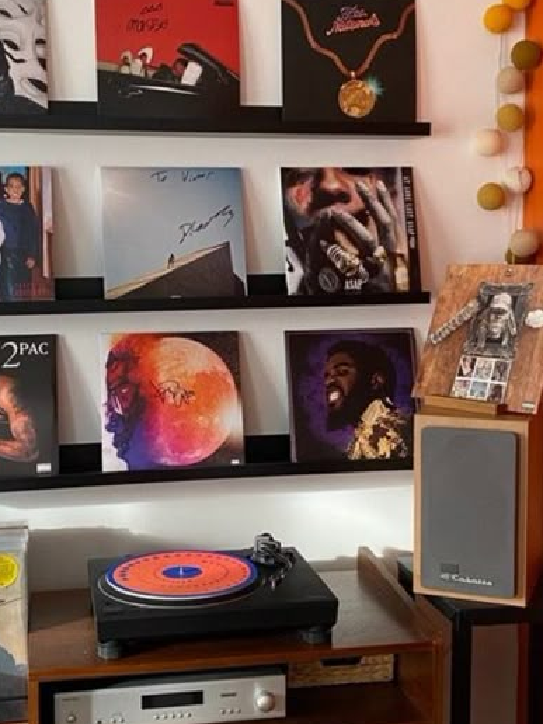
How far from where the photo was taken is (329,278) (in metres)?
2.26

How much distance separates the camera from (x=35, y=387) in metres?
2.15

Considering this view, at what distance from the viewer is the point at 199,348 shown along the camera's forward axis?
2.23m

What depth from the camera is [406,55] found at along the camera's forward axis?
228cm

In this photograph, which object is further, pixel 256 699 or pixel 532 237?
pixel 532 237

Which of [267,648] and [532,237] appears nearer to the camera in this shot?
[267,648]

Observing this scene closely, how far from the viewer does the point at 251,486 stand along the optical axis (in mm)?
2315

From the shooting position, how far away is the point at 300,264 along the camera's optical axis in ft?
7.36

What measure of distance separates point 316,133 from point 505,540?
922mm

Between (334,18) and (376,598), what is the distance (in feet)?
3.96

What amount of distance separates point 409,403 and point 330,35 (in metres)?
0.81

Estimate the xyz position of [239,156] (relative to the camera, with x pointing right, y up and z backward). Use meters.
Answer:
(-0.07, 0.44, -2.25)

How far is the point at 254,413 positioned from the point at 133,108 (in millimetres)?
691

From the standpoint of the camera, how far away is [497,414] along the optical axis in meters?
1.97

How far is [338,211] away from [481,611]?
0.87 metres

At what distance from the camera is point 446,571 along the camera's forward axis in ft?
6.61

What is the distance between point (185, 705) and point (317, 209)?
1035 mm

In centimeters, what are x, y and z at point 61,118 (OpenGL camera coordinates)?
(-42, 49, -210)

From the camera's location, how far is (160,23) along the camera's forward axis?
2165 mm

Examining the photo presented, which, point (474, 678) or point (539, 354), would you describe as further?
point (474, 678)

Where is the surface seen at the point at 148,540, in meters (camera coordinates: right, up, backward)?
(-0.27, -0.38, -2.28)
